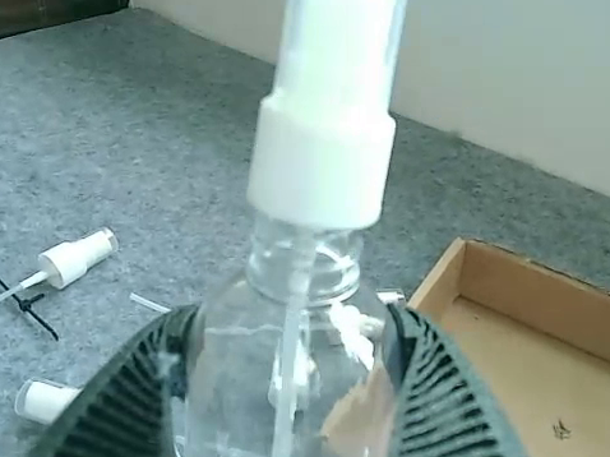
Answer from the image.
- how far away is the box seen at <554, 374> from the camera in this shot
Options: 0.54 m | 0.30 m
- 0.30 m
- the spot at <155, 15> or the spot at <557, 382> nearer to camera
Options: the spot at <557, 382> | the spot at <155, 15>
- the spot at <557, 382>
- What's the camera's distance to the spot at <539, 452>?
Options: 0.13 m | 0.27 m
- 0.27 m
